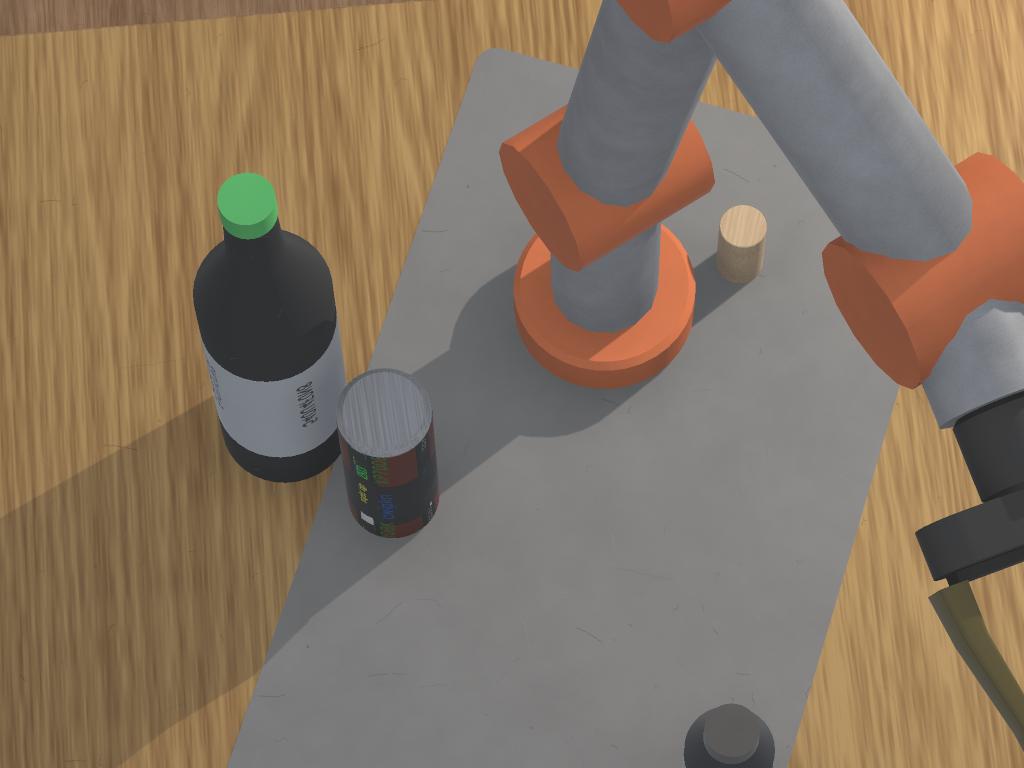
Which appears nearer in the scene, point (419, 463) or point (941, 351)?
point (941, 351)

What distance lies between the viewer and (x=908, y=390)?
2.253 meters

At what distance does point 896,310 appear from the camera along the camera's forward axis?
5.914 feet

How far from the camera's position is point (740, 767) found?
81.44 inches

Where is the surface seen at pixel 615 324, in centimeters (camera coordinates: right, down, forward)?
(6.0, -3.4, 222.2)

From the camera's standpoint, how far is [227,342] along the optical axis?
2.063 meters

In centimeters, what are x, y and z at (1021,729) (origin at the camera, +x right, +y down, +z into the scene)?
(23.9, 16.2, 180.1)

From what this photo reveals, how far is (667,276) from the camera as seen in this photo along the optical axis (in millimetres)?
2245

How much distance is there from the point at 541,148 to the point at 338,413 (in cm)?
18.6

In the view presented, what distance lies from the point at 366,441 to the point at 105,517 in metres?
0.208

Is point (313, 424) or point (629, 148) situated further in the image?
point (313, 424)

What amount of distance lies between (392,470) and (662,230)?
0.249 meters

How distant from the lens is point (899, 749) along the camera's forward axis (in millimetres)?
2167

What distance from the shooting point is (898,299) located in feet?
5.915

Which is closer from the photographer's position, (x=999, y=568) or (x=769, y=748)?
(x=999, y=568)

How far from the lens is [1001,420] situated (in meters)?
1.814

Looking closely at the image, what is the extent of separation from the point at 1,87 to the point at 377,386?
0.376 meters
